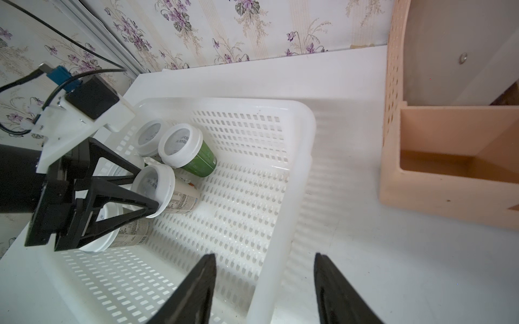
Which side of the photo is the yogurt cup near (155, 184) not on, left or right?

right

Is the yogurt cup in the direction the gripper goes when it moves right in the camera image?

no

